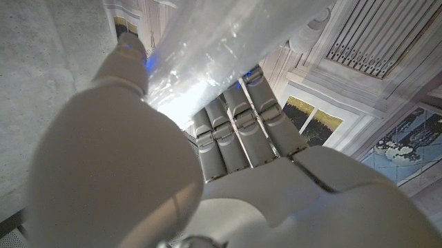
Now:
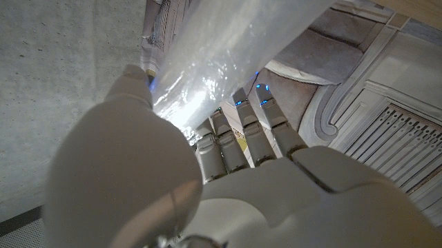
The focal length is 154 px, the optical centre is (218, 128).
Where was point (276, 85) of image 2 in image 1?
out of view
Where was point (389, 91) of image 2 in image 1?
out of view
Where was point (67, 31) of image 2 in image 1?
out of view
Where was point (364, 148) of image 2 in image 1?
[358, 22]
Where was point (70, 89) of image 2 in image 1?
[36, 57]
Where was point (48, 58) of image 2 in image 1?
out of view
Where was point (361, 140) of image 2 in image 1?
[354, 13]
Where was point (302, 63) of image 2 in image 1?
out of view
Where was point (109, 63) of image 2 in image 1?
[69, 17]
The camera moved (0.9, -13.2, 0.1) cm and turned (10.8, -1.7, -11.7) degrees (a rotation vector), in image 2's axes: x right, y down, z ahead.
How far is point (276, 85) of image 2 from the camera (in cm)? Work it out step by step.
Match in image 1: out of view, so can't triangulate
Estimated depth ≈ 45.1 cm
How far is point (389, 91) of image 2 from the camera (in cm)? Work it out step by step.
Match in image 1: out of view, so can't triangulate
Estimated depth ≈ 33.6 cm
